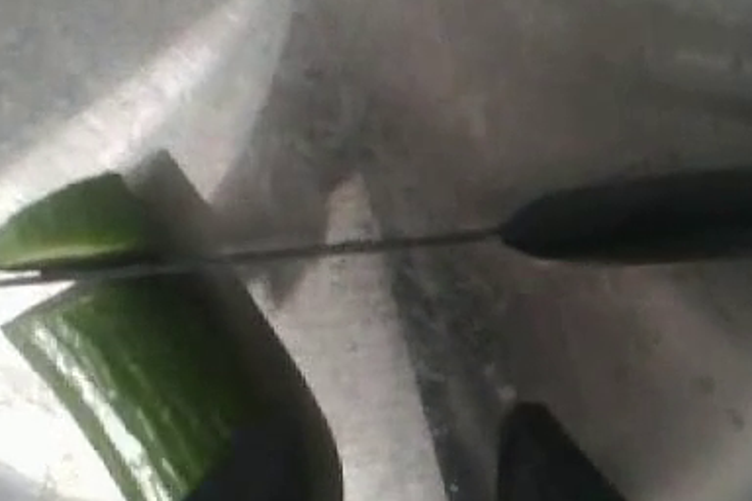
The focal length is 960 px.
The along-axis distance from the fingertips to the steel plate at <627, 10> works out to 6.8 cm.
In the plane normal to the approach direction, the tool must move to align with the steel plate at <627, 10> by 3.9 cm to the right and 4.7 cm up.
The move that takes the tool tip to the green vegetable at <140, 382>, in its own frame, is 3.3 cm to the left, 0.9 cm up and 0.7 cm forward.
